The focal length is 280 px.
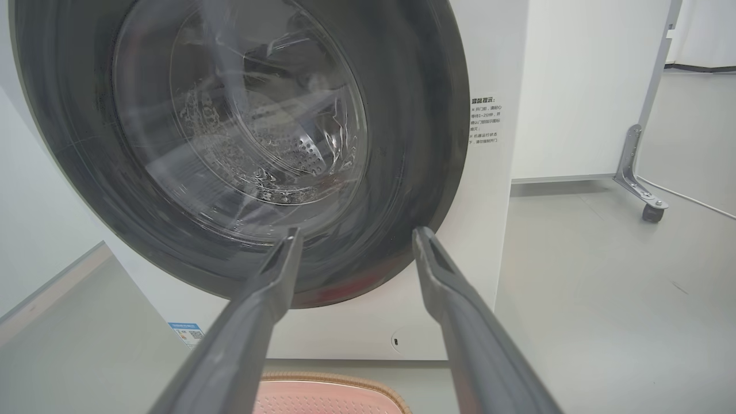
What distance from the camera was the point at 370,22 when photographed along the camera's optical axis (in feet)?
0.79

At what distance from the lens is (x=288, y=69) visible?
1.007ft

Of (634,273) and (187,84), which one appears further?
(634,273)

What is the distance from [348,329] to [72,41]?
50.9cm

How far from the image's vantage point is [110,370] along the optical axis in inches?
26.21

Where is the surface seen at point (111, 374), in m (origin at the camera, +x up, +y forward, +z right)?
(-0.351, 0.654, -0.618)

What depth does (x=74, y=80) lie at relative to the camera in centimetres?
29.4

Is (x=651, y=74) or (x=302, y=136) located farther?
(x=651, y=74)

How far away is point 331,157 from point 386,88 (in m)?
0.12

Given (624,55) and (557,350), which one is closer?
(557,350)

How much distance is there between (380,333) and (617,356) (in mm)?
449

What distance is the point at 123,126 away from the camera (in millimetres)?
337

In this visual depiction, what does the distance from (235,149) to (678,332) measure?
0.86 meters

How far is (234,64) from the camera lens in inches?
12.25

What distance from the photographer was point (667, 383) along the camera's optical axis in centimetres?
45.1

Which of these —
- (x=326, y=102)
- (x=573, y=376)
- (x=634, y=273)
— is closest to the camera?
(x=326, y=102)

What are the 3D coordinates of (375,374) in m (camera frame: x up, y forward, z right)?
(-0.287, 0.555, 0.014)

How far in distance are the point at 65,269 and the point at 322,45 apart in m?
1.23

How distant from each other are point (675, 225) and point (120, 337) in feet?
5.32

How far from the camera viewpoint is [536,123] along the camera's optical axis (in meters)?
0.87

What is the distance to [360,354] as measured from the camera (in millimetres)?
530

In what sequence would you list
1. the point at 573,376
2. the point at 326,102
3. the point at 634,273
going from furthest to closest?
1. the point at 634,273
2. the point at 573,376
3. the point at 326,102

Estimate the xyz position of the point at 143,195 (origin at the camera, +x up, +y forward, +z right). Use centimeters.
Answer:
(4.6, 37.2, -30.0)
